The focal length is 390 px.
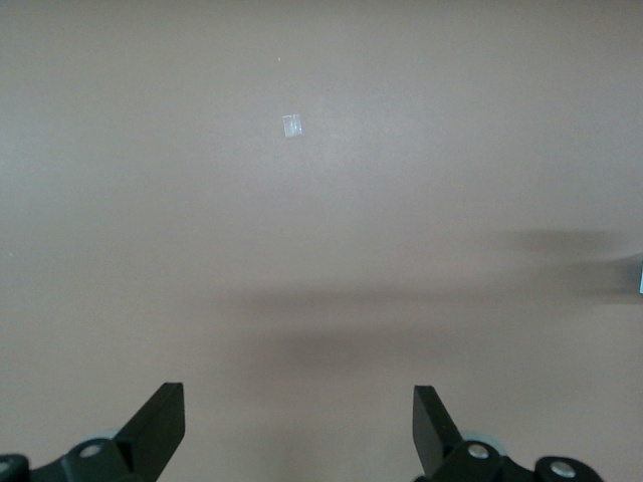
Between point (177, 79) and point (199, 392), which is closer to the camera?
point (177, 79)

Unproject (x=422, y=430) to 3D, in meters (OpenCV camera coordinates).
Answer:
(0.035, 0.065, 0.137)

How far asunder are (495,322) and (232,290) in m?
0.399

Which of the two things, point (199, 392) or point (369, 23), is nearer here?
point (369, 23)

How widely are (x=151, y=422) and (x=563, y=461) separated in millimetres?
118

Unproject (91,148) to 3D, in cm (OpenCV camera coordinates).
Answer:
(-34.5, -14.4, 57.3)

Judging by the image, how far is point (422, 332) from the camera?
587 millimetres

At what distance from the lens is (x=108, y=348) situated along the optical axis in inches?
24.19

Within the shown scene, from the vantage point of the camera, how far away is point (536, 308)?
0.575 meters

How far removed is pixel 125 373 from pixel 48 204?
0.287 meters

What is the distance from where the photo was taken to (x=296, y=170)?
56.4 cm

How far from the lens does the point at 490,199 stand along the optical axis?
55.7 cm

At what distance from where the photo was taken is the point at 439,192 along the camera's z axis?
55.9 cm

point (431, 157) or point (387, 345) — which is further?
point (387, 345)

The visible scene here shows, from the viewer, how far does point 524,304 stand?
57.5cm

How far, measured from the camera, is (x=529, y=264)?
22.31 inches

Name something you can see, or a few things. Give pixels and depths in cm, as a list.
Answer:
- small pale square (293, 125): 55.6 cm
- table (299, 423): 61.7 cm

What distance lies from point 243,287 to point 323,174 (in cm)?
20.8
